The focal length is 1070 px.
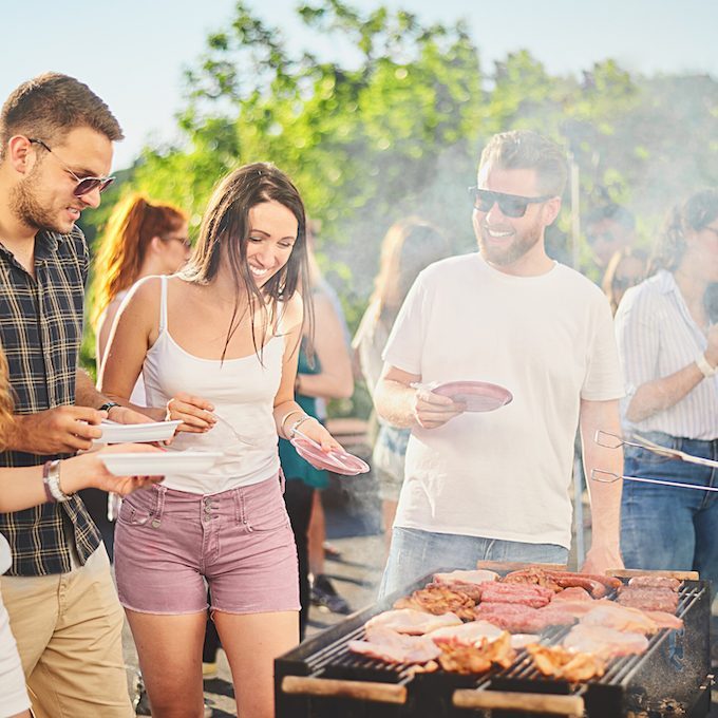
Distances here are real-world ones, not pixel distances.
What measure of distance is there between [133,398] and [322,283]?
118cm

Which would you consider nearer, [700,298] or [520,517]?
[520,517]

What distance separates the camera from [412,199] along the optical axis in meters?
8.60

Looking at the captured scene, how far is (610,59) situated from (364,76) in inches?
142

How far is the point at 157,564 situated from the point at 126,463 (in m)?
0.79

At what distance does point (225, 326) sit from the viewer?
3.00 meters

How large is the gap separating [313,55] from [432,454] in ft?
25.2

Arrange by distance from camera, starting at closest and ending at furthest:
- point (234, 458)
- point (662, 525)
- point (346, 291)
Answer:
point (234, 458) < point (662, 525) < point (346, 291)

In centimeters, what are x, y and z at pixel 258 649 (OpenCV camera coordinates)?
(-27, 77, 285)

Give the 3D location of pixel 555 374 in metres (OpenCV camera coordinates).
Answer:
(0.60, 0.05, 3.24)

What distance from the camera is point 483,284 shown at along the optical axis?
3.33 meters

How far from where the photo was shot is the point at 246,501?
2910 millimetres

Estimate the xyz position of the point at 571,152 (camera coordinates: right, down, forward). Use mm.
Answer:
(1100, -1067, 5539)

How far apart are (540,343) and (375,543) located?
4531 mm

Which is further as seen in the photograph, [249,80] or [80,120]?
[249,80]

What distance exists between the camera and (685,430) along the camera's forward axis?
407 cm

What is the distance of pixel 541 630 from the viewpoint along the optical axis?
2.53 metres

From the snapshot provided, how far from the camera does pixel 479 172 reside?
346cm

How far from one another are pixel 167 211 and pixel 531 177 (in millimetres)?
1752

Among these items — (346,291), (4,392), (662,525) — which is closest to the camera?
(4,392)

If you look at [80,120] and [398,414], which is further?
[398,414]

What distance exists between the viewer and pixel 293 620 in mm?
2916

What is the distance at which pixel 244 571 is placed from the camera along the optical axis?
2889 mm
